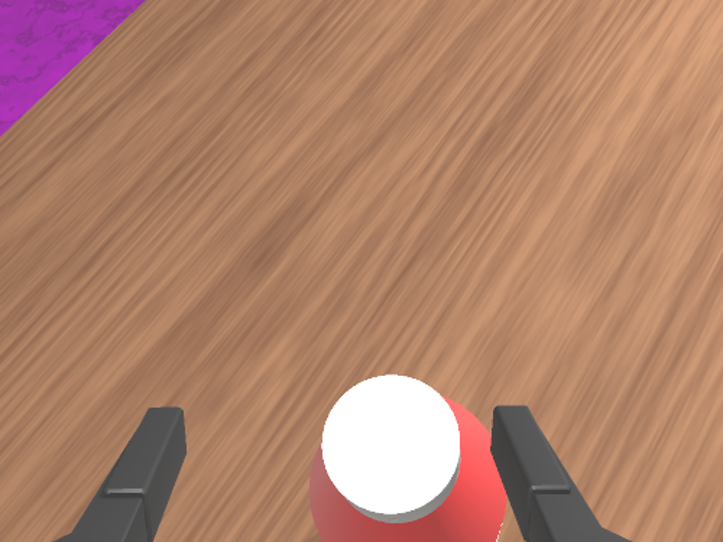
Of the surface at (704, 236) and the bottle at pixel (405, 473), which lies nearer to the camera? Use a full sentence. Of the two, the surface at (704, 236) and the bottle at pixel (405, 473), the one nearest the camera is the bottle at pixel (405, 473).
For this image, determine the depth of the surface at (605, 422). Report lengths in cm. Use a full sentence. From where the picture was taken, the surface at (605, 422) is about 28.9 cm away.
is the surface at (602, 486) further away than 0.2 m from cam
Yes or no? Yes.
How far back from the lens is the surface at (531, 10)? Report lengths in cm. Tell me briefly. The depth of the surface at (531, 10) is 41.4 cm.
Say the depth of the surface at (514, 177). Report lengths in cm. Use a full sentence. In camera coordinates, the surface at (514, 177) has a depth of 35.6 cm.
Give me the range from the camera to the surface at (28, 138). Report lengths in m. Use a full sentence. From where the picture was taken, the surface at (28, 138) is about 0.419 m away.
